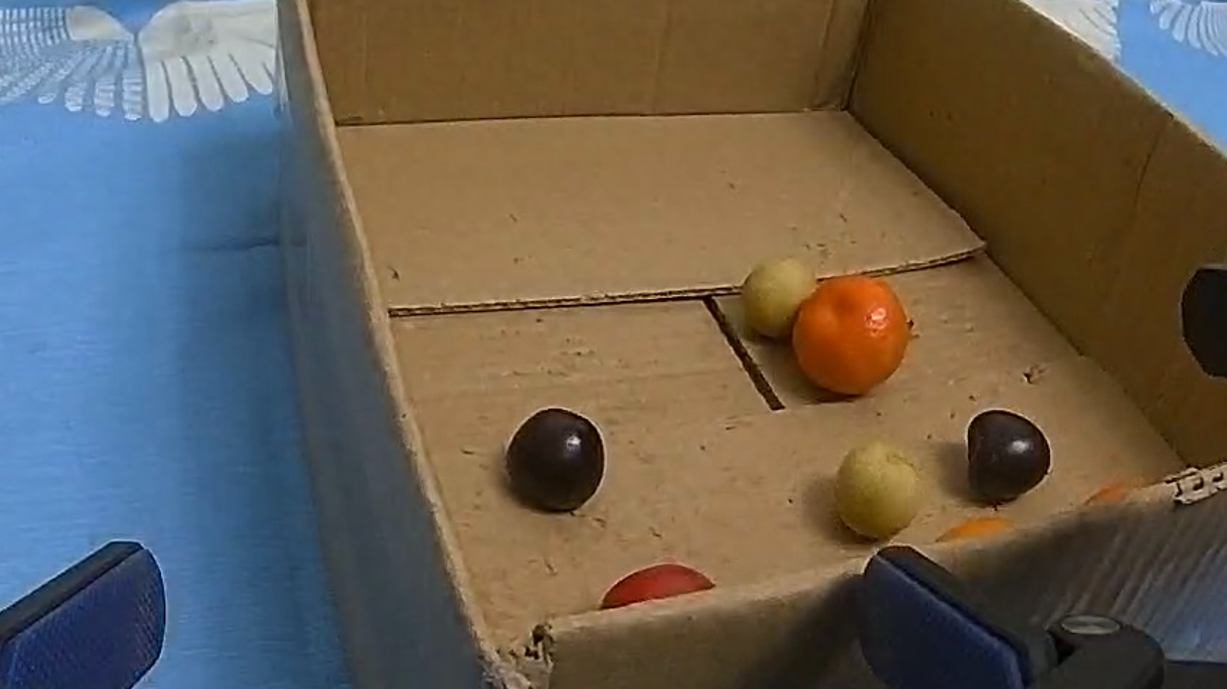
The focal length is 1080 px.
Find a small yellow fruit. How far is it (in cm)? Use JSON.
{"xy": [879, 488], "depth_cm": 28.8}
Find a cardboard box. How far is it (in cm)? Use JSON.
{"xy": [560, 117], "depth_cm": 49.3}
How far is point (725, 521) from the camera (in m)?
0.309
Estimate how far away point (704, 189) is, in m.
0.454
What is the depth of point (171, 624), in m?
0.292
